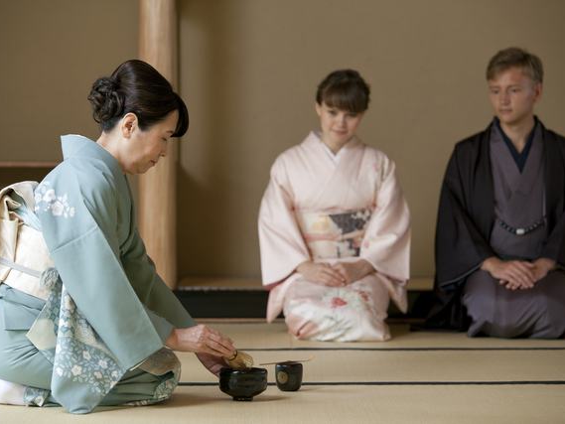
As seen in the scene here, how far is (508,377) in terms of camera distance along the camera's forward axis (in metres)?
3.84

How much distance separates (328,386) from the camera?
3606 mm

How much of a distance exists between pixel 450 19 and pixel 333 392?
355 centimetres

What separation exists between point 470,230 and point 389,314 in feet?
2.42

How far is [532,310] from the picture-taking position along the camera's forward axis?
4.94 m

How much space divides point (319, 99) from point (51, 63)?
6.48 ft

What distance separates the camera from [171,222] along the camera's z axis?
5.83 meters

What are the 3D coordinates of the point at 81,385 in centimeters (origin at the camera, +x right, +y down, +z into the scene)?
(-62, 54, 307)

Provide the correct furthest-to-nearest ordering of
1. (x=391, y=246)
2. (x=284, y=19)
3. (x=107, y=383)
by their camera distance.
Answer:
(x=284, y=19) → (x=391, y=246) → (x=107, y=383)

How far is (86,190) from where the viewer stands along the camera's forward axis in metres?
3.10

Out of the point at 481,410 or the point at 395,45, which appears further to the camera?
the point at 395,45

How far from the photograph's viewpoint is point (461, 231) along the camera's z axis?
5.18 metres

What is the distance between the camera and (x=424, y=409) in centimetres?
325

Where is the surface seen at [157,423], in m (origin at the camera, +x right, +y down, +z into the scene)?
(-0.38, 0.64, 3.01)

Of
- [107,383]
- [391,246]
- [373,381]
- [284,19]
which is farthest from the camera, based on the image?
[284,19]

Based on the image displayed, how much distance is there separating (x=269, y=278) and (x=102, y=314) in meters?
2.18

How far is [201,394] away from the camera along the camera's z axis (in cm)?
345

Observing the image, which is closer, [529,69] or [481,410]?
[481,410]

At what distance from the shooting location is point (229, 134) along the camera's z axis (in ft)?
21.0

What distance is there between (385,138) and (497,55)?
1.34 metres

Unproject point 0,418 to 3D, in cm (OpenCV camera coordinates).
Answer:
(-87, 64, 305)

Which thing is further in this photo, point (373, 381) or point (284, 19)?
point (284, 19)

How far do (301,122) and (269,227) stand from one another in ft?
4.41
